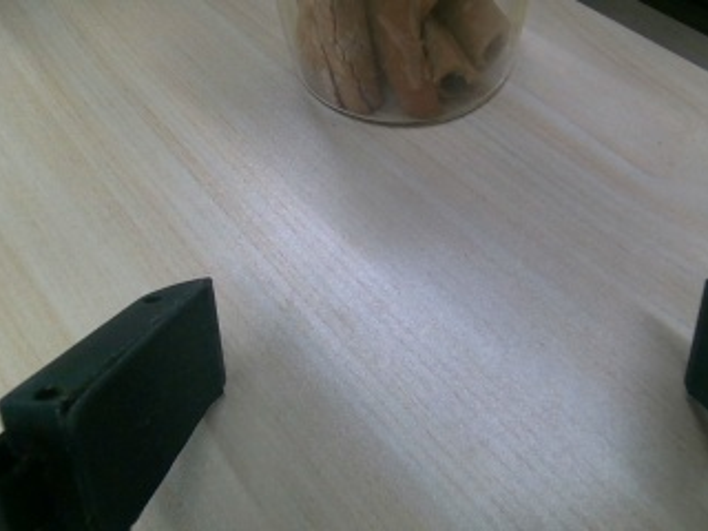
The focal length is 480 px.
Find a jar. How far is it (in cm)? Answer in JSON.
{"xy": [403, 60], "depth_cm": 11.1}
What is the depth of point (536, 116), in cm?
12.9
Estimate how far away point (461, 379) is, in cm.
9.7
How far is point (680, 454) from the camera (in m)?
0.090
